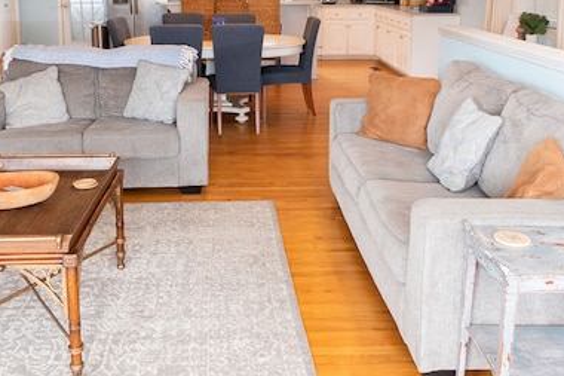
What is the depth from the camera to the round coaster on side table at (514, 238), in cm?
190.8
